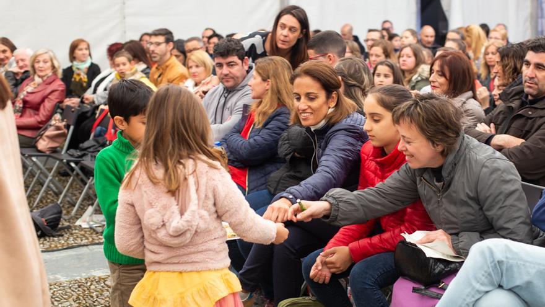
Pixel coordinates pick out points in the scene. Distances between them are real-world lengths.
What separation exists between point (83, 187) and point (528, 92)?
571cm

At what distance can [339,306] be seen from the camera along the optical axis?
12.2 ft

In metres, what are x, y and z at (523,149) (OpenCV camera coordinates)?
(1.37, -0.02, 3.79)

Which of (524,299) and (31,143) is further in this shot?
(31,143)

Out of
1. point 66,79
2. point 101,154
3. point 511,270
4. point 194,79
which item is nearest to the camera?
point 511,270

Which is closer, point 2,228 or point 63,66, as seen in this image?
point 2,228

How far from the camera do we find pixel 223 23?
508 inches

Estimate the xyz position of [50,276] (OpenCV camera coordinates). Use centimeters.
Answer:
(-177, 98, 556)

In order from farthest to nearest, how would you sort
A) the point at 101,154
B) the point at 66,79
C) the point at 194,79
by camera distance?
the point at 66,79 > the point at 194,79 > the point at 101,154

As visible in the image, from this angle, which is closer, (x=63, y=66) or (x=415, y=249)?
(x=415, y=249)

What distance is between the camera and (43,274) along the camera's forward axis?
2.25 m

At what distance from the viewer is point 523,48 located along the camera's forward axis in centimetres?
485

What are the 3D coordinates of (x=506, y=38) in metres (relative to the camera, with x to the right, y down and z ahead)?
(4.10, -2.02, 12.17)

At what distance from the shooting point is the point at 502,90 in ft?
16.3

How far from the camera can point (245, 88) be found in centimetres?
552

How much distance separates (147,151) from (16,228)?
2.94 feet

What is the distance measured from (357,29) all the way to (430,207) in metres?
11.3

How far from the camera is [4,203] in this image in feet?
6.73

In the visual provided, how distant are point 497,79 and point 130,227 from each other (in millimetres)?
3341

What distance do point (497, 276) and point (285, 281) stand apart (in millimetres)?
1534

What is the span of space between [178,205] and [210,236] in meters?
0.19

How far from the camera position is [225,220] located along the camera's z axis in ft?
9.68

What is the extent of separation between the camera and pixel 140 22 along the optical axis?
1223 centimetres
